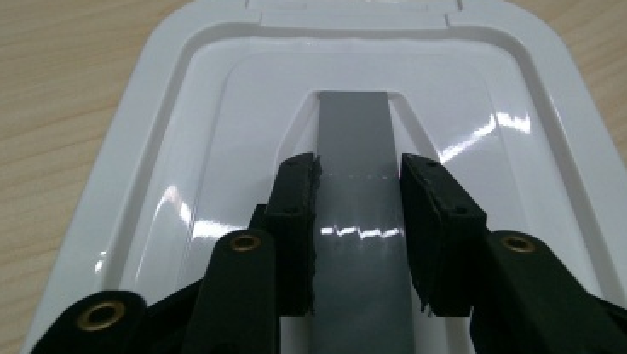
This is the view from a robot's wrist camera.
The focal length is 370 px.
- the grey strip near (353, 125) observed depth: 109 mm
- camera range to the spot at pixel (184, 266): 115 mm
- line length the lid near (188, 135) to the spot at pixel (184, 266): 49 mm
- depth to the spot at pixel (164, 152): 134 mm
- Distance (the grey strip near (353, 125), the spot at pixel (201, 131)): 60 mm
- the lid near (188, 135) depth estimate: 137 mm
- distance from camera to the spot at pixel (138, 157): 130 mm
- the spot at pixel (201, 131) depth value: 138 mm
